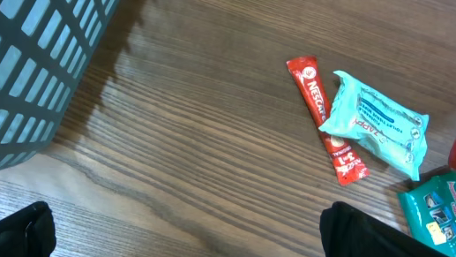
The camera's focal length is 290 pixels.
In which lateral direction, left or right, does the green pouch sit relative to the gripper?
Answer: right
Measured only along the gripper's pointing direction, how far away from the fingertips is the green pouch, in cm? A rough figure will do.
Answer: 17
